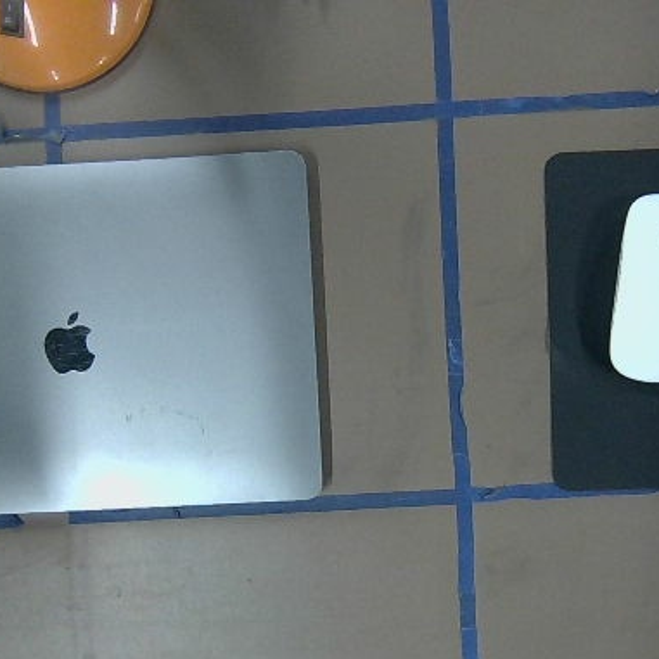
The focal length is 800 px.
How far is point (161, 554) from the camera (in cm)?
50.4
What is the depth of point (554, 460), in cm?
49.9
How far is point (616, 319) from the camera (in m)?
0.473
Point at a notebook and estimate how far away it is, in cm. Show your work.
Location: (59, 336)
Edge pixels: (58, 166), (78, 510)
Apparent size = √((78 − 58)² + (510 − 166)²) = 345 px
Physical size ≈ 21.2 cm
Distance = focal length × physical size ÷ apparent size = 800 × 21.2 ÷ 345 = 49.2 cm
